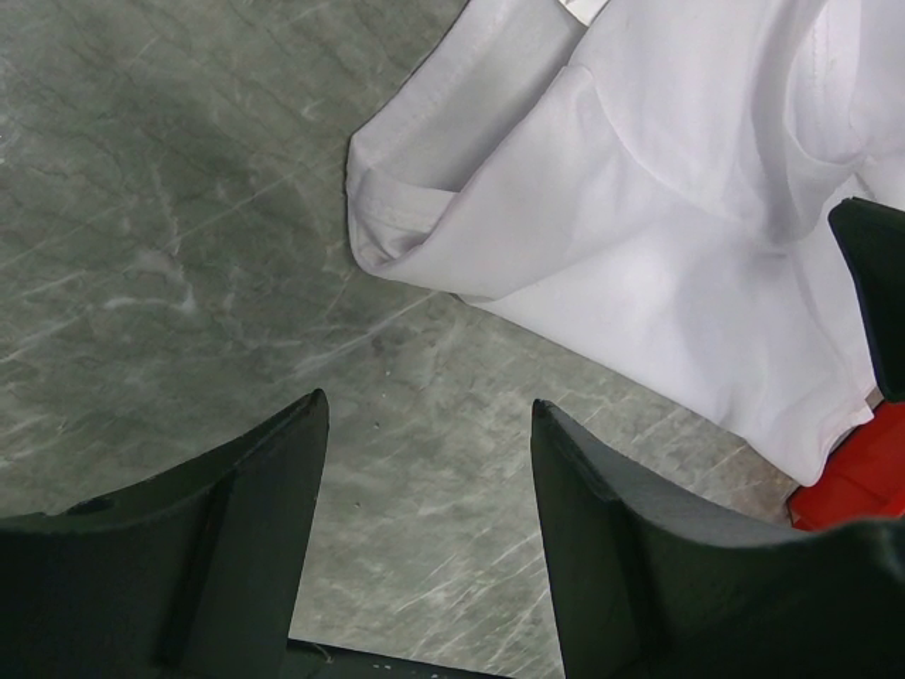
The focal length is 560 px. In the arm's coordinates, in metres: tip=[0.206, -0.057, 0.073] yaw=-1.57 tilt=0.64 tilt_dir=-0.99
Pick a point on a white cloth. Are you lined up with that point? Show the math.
White cloth: at (620, 183)
Where the gripper would land if lowered vertically: (337, 308)
Offset right in the picture: about 0.113 m
Offset up in the picture: about 0.034 m
Picture right, in the arm's axes = (cos(yaw), sin(yaw)) = (cos(-1.57), sin(-1.57)) = (0.001, -1.000)
Picture up, in the arm's axes = (-sin(yaw), cos(yaw)) = (1.000, 0.001)
Move = offset right * picture right + offset up * picture up = 0.113 * (0.001, -1.000) + 0.034 * (1.000, 0.001) = (0.034, -0.113) m
Goal = tip + move = (0.206, -0.057) + (0.034, -0.113) = (0.240, -0.170) m
Length of the move = sqrt(0.034^2 + (-0.113)^2) = 0.118 m
Lined up (within 0.02 m)? 0.118 >= 0.02, so no
